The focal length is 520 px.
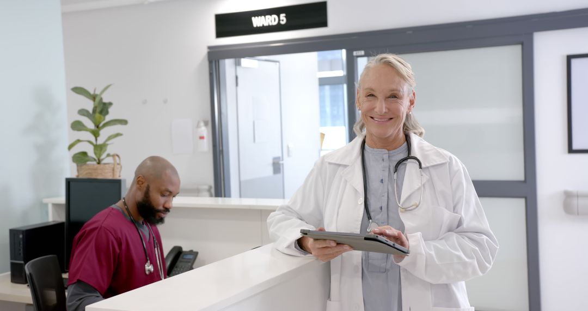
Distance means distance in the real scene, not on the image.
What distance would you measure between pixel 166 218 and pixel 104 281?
4.59ft

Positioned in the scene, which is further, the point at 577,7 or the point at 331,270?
the point at 577,7

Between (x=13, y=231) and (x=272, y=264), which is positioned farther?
(x=13, y=231)

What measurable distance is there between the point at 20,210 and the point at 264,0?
8.95ft

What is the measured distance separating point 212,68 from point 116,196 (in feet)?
7.68

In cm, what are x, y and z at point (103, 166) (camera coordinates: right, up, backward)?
(-134, -7, -369)

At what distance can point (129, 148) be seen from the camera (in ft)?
17.8

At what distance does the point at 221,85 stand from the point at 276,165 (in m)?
1.32

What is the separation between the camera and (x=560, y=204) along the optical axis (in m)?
3.97

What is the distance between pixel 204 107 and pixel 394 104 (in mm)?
3683

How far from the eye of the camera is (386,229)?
1439 mm

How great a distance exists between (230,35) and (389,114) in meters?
3.57

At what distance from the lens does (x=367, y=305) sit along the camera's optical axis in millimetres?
1610

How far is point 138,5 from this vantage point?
5.27m

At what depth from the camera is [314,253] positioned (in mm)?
1513

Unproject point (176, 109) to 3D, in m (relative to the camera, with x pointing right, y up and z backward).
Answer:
(-1.17, 0.45, -5.21)

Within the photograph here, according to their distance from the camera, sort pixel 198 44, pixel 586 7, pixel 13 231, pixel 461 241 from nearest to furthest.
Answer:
pixel 461 241 < pixel 13 231 < pixel 586 7 < pixel 198 44

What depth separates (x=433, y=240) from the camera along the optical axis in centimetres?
157

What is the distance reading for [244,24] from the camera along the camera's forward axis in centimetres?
489

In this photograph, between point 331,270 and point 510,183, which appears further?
point 510,183

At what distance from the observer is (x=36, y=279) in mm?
2260

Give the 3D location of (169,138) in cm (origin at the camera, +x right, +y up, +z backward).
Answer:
(-126, 17, -527)

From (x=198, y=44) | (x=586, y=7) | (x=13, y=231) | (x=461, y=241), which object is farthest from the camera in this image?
(x=198, y=44)
